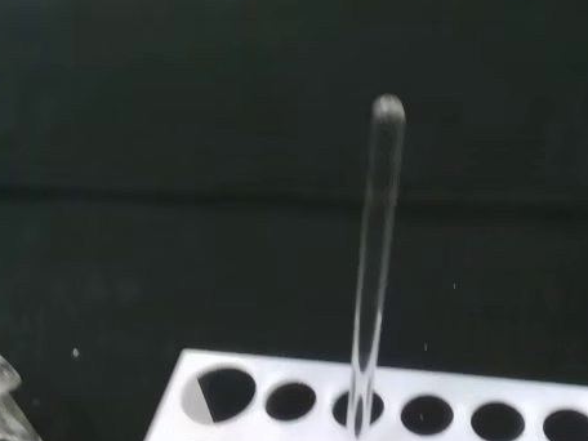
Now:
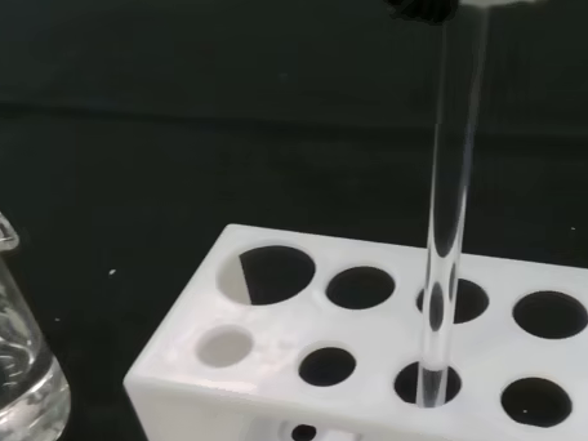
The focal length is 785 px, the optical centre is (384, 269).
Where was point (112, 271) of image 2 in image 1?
[77, 351]
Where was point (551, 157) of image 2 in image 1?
[437, 218]
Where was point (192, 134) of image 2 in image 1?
[129, 208]
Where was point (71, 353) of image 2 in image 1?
[55, 432]
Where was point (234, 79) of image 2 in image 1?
[159, 146]
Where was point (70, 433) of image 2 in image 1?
out of view
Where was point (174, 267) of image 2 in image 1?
[130, 344]
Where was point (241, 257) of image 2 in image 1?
[199, 380]
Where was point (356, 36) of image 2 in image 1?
[265, 95]
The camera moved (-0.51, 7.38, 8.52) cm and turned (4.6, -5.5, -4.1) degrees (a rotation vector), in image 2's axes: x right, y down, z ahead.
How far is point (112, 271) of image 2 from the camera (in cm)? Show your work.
Same point in image 1: (77, 351)
Lens distortion: small
Corrected for the turn = (77, 351) rotated by (-4.6, 5.5, 4.1) degrees = (151, 393)
Disparity in y = 393 - 271 = 122 px
Pixels from centre = 393 - 269 = 124 px
Depth = (focal length * move down - pixels from centre * move ahead) / disparity = (785 * 7.38 - 124 * 8.52) / 122 = (5793.3 - 1056.48) / 122 = 4736.82 / 122 = 38.8 cm
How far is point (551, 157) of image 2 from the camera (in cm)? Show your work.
Same point in image 1: (437, 218)
Lens distortion: small
Corrected for the turn = (437, 218) rotated by (-4.6, 5.5, 4.1) degrees = (515, 288)
Disparity in y = 288 - 157 = 131 px
Pixels from centre = 288 - 269 = 19 px
Depth = (focal length * move down - pixels from centre * move ahead) / disparity = (785 * 7.38 - 19 * 8.52) / 131 = (5793.3 - 161.88) / 131 = 5631.42 / 131 = 43.0 cm
